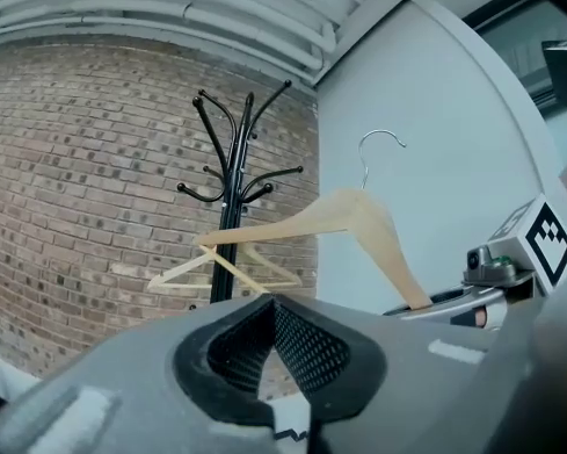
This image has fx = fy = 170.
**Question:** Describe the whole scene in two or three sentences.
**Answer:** A black coat stand with curved arms stands in front of a brick wall, next to a pale plain wall. Wooden clothes hangers are in view, one of them large and close to the camera with a metal hook. A grey and black gripper fills the bottom of the view, and another device with a small camera and a black-and-white marker is at the right.

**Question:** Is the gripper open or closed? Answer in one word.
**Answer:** Open

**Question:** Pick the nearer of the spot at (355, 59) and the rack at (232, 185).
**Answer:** Depth-wise, of the spot at (355, 59) and the rack at (232, 185), the nearer is the rack at (232, 185).

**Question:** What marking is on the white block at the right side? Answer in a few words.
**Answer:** A black-and-white square marker pattern

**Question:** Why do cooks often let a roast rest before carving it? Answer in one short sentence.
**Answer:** Resting helps the meat keep more of its juices when it is cut.

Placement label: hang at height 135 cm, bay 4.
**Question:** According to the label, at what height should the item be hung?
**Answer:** The item should be hung at a height of 135 cm.

